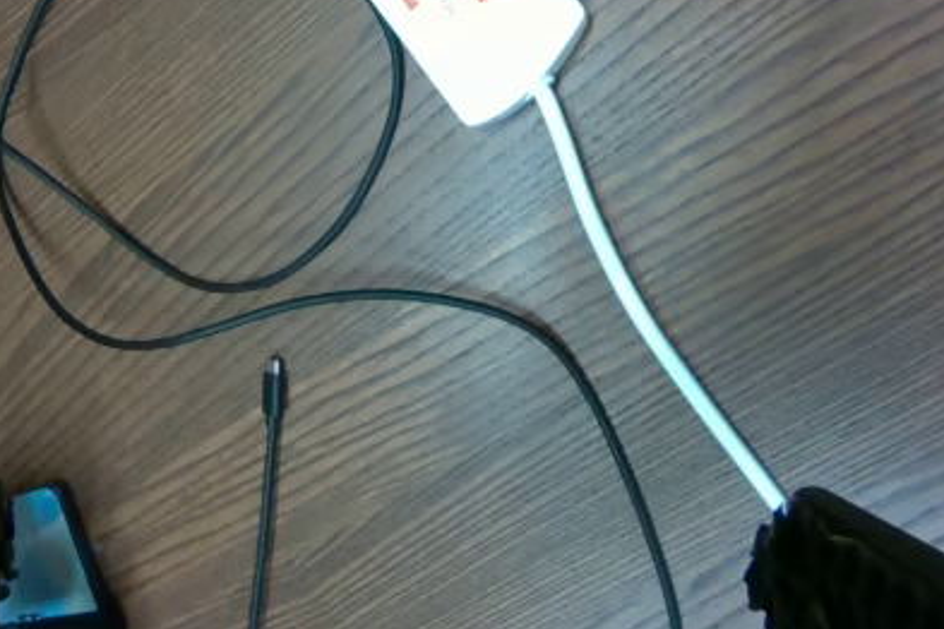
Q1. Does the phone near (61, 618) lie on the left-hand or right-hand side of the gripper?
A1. left

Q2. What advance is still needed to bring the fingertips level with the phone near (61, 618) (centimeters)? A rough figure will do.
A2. approx. 20 cm

